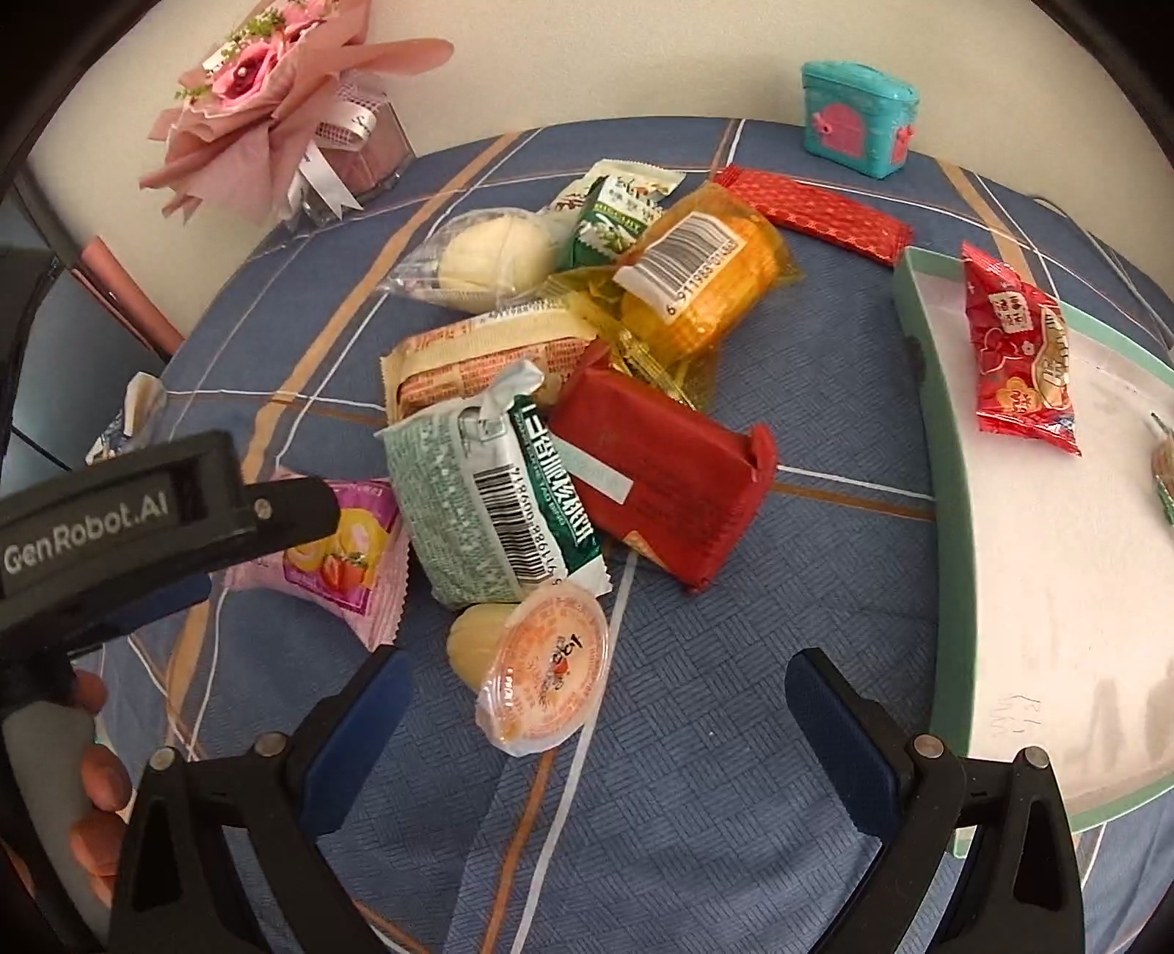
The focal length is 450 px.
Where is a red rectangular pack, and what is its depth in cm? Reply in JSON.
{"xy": [670, 481], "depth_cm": 12.1}
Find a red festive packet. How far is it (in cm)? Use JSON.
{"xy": [808, 210], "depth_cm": 18.5}
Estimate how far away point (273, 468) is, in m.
0.205
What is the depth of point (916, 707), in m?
0.105
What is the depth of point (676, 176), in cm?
21.2
